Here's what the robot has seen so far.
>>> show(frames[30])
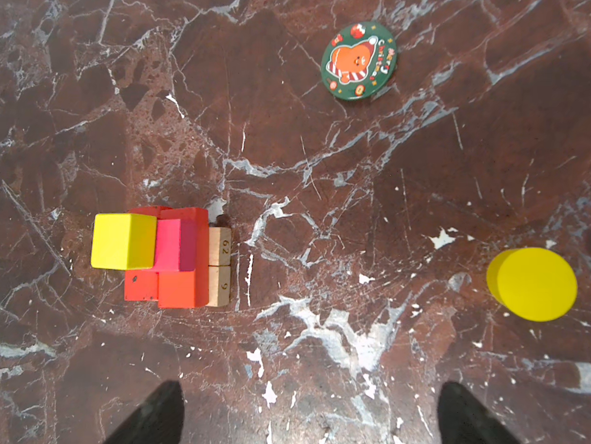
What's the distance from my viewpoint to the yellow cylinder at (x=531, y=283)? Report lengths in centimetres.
Roughly 14.4 centimeters.
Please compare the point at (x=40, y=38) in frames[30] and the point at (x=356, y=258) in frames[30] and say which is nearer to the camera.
The point at (x=356, y=258) in frames[30].
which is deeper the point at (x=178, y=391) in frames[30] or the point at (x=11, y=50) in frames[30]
The point at (x=11, y=50) in frames[30].
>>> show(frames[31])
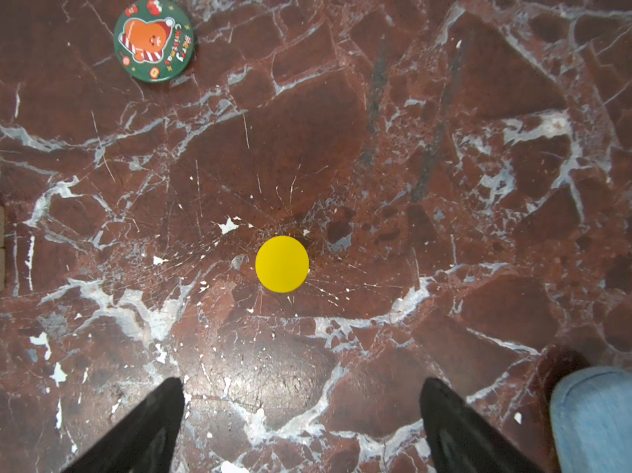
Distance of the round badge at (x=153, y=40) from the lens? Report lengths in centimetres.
Roughly 15.9 centimeters.
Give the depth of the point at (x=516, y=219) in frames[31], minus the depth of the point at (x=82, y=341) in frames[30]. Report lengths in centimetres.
-8.7 centimeters.
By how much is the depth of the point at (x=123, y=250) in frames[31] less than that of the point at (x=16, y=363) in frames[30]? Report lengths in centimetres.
15.0 centimeters.
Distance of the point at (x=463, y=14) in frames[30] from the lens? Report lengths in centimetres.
Roughly 19.1 centimeters.
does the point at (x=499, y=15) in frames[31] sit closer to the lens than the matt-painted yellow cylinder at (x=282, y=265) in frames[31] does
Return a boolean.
False
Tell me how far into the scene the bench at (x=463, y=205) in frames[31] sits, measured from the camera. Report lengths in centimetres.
Roughly 19.5 centimeters.
